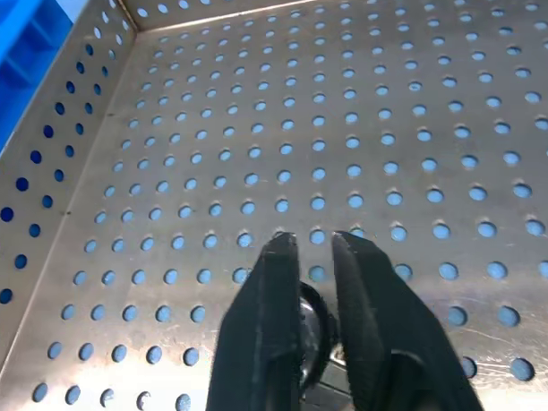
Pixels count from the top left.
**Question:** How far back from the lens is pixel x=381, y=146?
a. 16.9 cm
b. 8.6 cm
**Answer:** a.

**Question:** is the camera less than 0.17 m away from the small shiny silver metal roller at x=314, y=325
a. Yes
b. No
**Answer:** a.

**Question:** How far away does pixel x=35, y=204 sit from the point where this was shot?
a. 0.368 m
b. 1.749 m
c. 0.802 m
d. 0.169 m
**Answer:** d.

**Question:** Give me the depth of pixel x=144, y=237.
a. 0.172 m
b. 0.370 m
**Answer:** a.

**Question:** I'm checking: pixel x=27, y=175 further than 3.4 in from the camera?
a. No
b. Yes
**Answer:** b.

